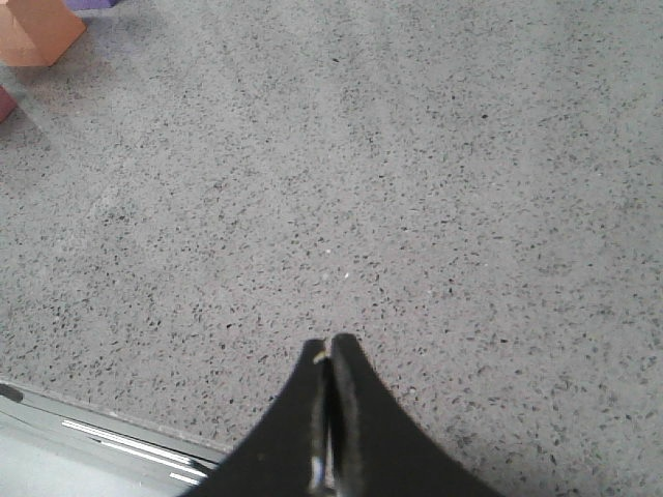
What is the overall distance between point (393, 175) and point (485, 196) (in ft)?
0.18

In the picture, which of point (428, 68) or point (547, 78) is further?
point (428, 68)

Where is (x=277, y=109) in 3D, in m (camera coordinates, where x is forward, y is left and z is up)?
(0.359, 0.036, 0.090)

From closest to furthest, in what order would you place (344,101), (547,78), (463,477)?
(463,477)
(547,78)
(344,101)

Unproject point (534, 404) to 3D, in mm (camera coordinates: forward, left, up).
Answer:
(204, -82, -67)

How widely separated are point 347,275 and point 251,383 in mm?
70

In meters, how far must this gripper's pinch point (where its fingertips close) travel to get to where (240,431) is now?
0.13

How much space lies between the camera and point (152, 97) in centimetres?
40.4

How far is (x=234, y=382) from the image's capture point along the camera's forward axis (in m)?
0.24

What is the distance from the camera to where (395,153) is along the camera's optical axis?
30.6 centimetres

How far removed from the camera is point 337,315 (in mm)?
249

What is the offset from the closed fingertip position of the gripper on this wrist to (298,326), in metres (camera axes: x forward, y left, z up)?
(0.134, 0.017, -0.012)

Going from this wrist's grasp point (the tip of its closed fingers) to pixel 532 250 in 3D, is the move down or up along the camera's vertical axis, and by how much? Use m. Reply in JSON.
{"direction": "up", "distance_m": 0.025}

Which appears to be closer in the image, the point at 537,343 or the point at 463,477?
the point at 463,477

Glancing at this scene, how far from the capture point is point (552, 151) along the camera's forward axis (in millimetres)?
279

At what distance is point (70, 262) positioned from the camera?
31.5 centimetres

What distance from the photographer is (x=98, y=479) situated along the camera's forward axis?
237mm

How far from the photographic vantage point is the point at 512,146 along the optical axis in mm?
288

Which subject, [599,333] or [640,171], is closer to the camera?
[599,333]

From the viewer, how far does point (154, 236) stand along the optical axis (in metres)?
0.31

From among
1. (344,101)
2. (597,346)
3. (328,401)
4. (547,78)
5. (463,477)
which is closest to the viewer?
(463,477)

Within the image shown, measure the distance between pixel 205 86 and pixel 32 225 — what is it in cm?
15.9

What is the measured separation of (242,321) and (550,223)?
161mm

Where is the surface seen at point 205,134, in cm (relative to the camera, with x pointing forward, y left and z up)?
(36.1, 8.6, 7.2)

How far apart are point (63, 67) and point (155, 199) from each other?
0.23 meters

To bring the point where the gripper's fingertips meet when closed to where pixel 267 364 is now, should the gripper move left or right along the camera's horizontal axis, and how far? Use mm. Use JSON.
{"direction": "left", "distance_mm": 32}

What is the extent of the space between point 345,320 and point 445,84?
17.8 centimetres
